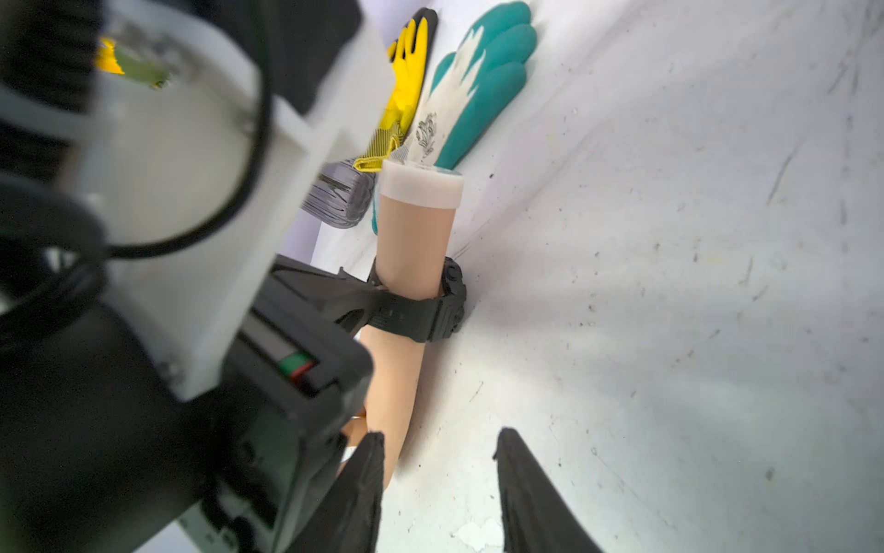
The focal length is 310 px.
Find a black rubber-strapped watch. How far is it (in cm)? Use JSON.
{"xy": [428, 319], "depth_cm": 18.4}
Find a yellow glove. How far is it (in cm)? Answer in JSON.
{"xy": [410, 50], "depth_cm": 39.9}
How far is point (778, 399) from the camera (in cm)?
9.3
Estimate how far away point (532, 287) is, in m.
0.17
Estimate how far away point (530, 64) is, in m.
0.23
